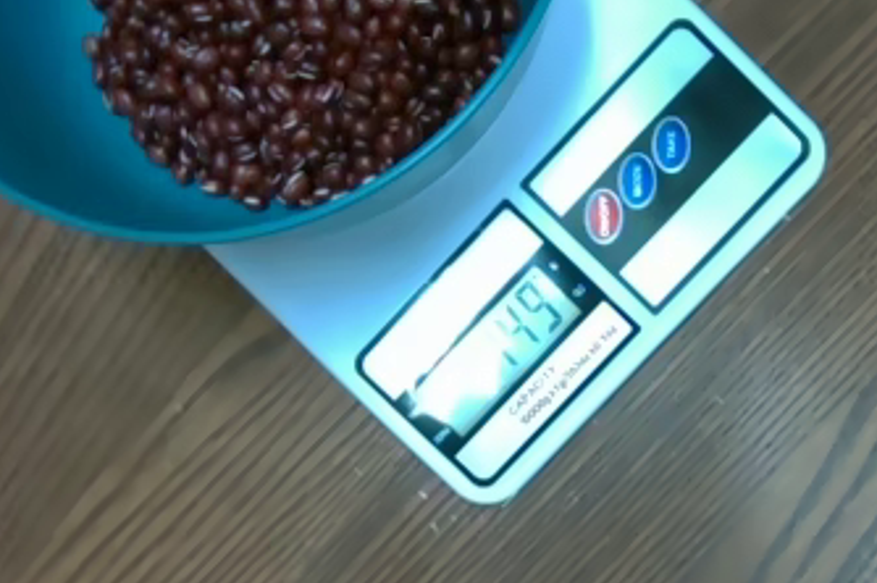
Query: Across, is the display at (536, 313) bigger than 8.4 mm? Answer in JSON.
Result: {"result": true}
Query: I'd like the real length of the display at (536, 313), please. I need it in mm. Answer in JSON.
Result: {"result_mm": 53}
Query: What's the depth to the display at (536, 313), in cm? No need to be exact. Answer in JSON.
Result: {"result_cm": 25}
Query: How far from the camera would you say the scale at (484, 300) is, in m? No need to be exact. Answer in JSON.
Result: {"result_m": 0.25}
